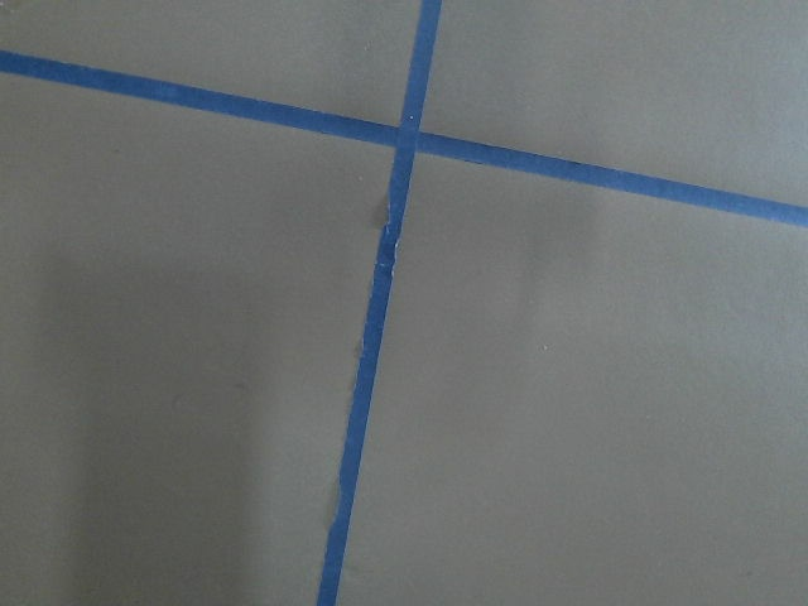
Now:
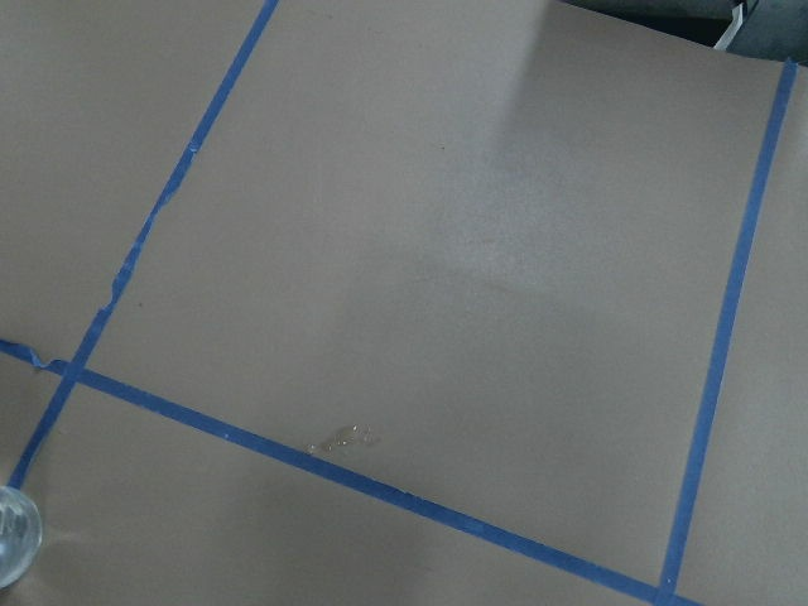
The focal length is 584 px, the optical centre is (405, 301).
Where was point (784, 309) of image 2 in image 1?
out of view
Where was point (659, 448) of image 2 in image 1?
out of view
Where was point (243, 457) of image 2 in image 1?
out of view
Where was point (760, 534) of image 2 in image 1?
[524, 53]
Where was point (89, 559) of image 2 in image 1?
out of view
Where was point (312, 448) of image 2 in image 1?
out of view
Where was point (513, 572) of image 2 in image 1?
[227, 141]
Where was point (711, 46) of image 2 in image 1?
out of view
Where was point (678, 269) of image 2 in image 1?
out of view
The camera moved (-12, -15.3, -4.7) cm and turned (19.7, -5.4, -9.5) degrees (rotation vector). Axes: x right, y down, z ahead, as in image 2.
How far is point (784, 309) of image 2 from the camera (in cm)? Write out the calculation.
Match in image 1: out of view, so can't triangulate
Depth by eye ≈ 40.4 cm
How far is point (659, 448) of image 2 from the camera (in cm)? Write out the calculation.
Match in image 1: out of view, so can't triangulate
Depth by eye ≈ 37.8 cm
